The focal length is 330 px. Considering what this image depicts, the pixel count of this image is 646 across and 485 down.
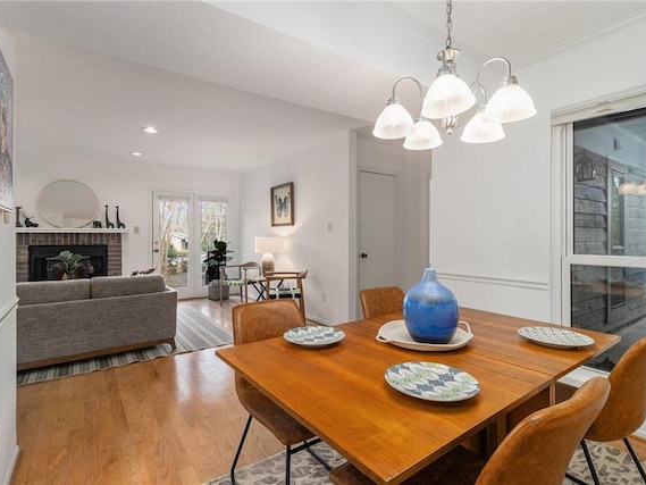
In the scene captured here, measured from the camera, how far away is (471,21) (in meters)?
2.05

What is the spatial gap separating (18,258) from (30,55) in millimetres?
3717

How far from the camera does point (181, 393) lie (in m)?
2.48

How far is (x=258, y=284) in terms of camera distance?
5564mm

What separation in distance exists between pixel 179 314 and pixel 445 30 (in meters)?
4.69

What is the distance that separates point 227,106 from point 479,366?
3.08 meters

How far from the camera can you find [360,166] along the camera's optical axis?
4.35m

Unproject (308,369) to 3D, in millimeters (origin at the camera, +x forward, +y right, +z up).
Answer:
(1125, -52, -428)

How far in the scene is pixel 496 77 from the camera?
8.58 ft

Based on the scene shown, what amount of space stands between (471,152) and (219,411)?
277cm

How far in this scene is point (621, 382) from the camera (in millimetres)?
1231

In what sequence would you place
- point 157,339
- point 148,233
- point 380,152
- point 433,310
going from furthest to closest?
1. point 148,233
2. point 380,152
3. point 157,339
4. point 433,310

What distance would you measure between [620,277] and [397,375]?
2.07m

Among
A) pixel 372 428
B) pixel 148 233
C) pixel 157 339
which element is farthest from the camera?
pixel 148 233

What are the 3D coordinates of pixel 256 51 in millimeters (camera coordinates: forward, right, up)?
(1735, -353, 995)

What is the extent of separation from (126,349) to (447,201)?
3.31 m

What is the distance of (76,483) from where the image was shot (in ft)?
5.13

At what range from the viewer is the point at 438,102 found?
1.28 metres

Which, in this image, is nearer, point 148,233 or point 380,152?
point 380,152

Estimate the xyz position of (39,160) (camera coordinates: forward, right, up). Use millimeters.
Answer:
(4887, -4283, 1230)

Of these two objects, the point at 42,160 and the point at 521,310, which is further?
the point at 42,160

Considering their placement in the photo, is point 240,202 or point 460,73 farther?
point 240,202

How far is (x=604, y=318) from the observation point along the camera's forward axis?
2334 millimetres
